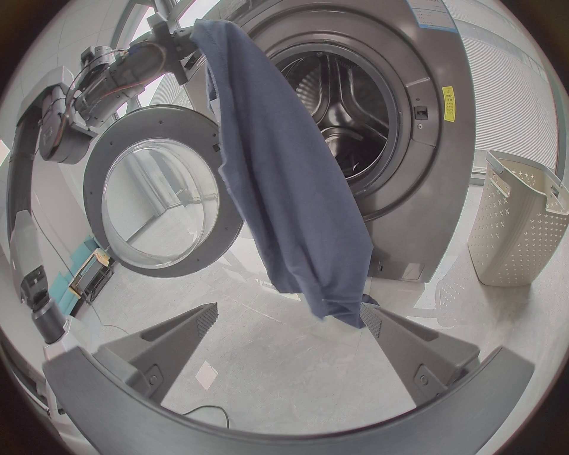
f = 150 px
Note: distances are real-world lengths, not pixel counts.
Point (221, 232) and point (238, 343) sit about 38 centimeters from each other.
From where the picture was taken, point (329, 126) is about 47 centimeters away.
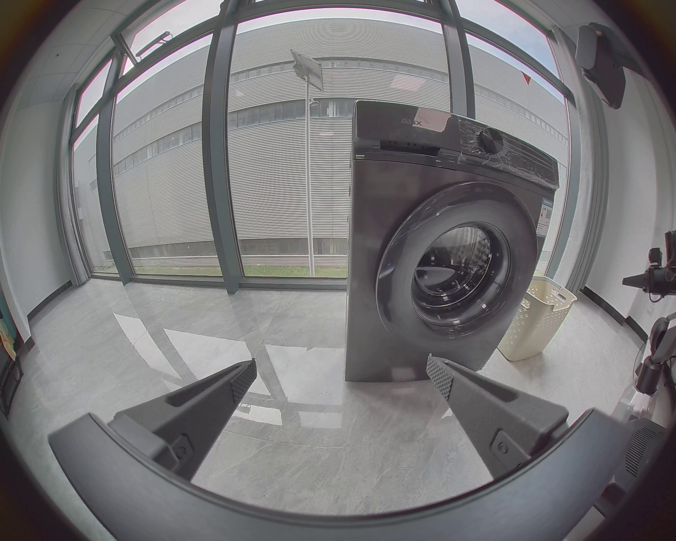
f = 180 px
Point (499, 284) and point (201, 365) sit about 116 centimeters from each other.
From where the picture was taken, point (201, 365) is about 64 centimeters away.
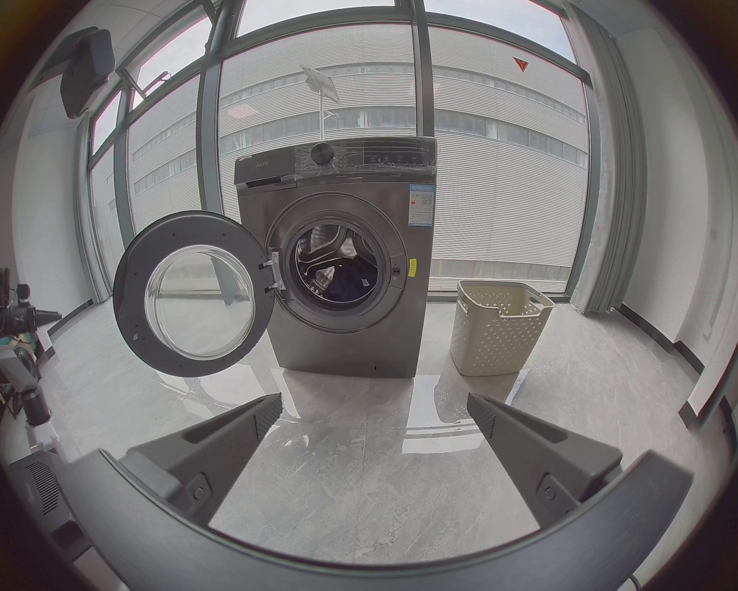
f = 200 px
Point (410, 199) and point (536, 210) sit about 129 centimeters from each other.
From where the picture was taken, point (405, 181) is about 47 centimeters away.
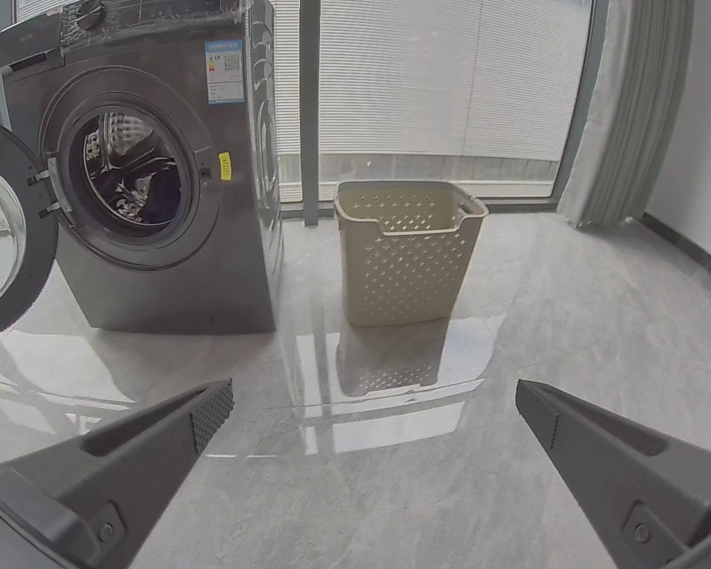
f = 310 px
Point (617, 221) and point (196, 131) sit about 208 centimeters from each other.
From where the picture was taken, point (196, 131) is about 48 centimeters away.
